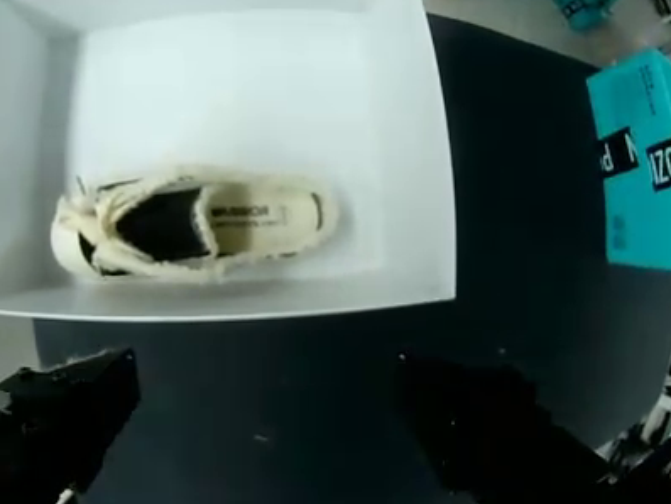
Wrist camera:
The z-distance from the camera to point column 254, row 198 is 30 cm.
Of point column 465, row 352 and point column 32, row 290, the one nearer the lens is point column 32, row 290.
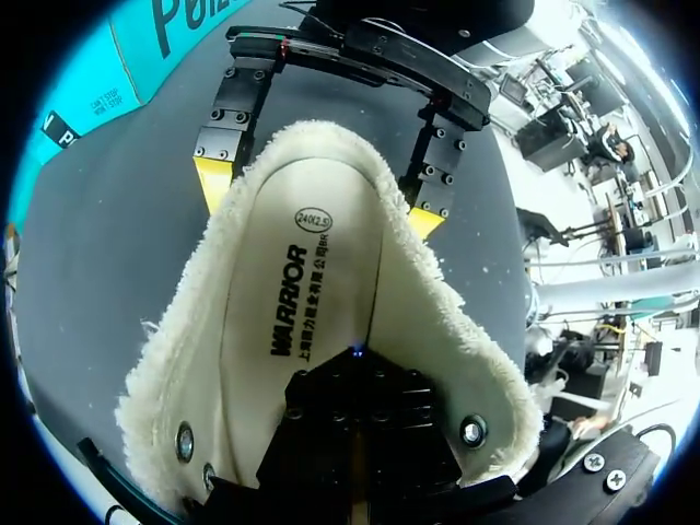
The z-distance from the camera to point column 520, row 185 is 139 cm.
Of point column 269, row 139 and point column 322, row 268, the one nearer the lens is point column 322, row 268.
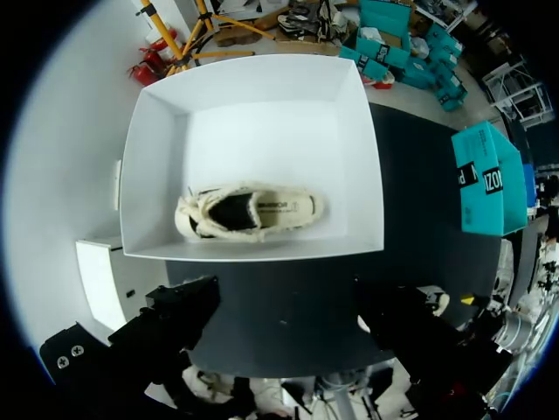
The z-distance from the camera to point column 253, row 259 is 20 cm.
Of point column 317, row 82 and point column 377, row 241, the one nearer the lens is point column 377, row 241.
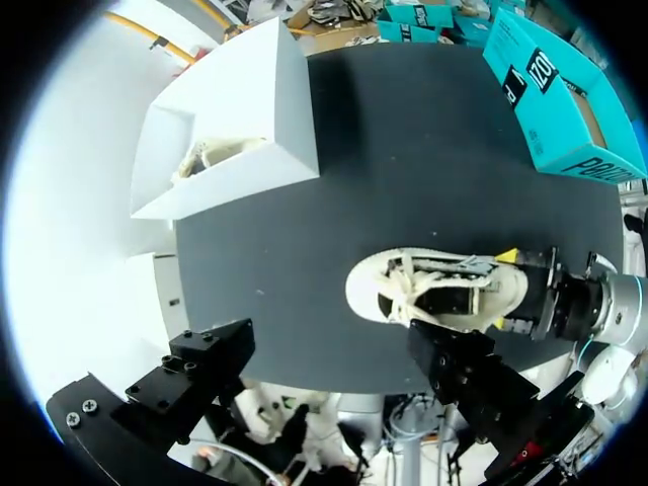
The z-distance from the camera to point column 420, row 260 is 25 cm.
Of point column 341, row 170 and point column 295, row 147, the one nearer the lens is point column 295, row 147.
